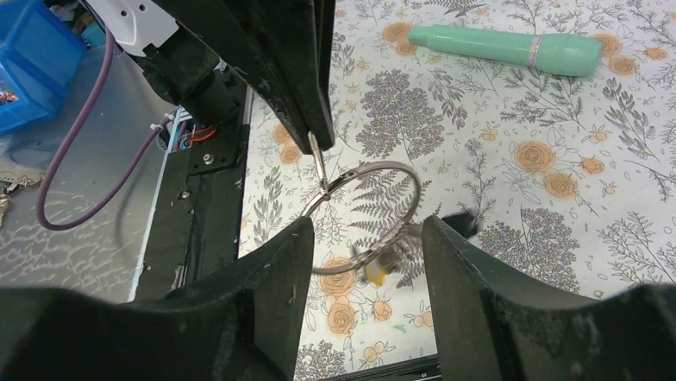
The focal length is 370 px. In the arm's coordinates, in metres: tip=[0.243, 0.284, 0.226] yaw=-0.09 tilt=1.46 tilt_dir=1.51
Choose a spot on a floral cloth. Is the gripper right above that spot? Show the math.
Floral cloth: pixel (585, 161)
Spot straight below the gripper: (427, 332)
Gap right in the image: about 0.173 m
Gap up in the image: about 0.153 m
Image right, in the arm's axes = (cos(yaw), sin(yaw)) = (cos(-0.09), sin(-0.09)) = (0.996, -0.090)
Image up, in the arm's axes = (-sin(yaw), cos(yaw)) = (0.090, 0.996)
Move = gap right * image right + gap up * image up = 0.173 * (0.996, -0.090) + 0.153 * (0.090, 0.996) = (0.186, 0.137) m
Goal = tip + move = (0.243, 0.284) + (0.186, 0.137) = (0.429, 0.421) m
Length of the move = sqrt(0.186^2 + 0.137^2) = 0.231 m
Lined up (within 0.02 m)? 0.231 >= 0.02, so no
